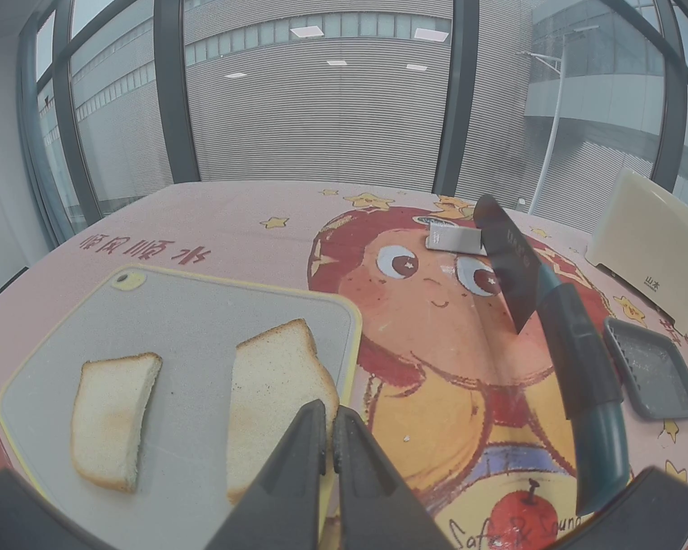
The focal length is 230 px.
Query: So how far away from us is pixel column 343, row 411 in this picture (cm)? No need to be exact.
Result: The range from the camera to pixel column 343, row 411 is 8cm.
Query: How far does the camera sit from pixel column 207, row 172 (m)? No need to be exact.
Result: The camera is separated from pixel column 207, row 172 by 1.29m.
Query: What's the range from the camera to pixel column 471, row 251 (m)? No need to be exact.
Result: Relative to the camera, pixel column 471, row 251 sits at a depth of 0.24m.
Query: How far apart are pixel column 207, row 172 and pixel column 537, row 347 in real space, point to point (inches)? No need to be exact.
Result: From pixel column 207, row 172 to pixel column 537, row 347 it is 66in.
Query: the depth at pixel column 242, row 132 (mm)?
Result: Along the camera's viewing axis, pixel column 242, row 132 is 1127mm out.
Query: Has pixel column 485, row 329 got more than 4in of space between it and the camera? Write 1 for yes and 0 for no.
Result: 1
